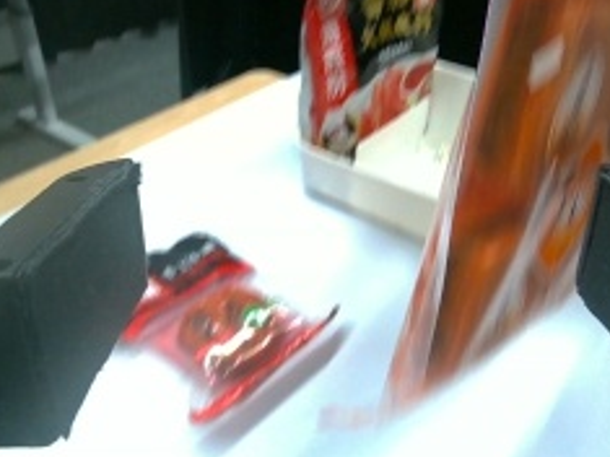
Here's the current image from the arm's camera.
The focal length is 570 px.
When the small red packet at 224,320 and the bag at 543,138 are compared by camera distance, the farther is the small red packet.
Between the surface at 468,170 and the white box at 388,183, the nearer to the camera turns out to be the surface at 468,170.
The surface at 35,240 and the surface at 227,216 differ in depth, and the closer of them is the surface at 35,240.
Looking through the camera, the surface at 567,61 is about 0.172 meters away.
The camera is separated from the surface at 11,172 by 1.704 meters.
From the lens, the surface at 183,273 is about 0.401 meters away.
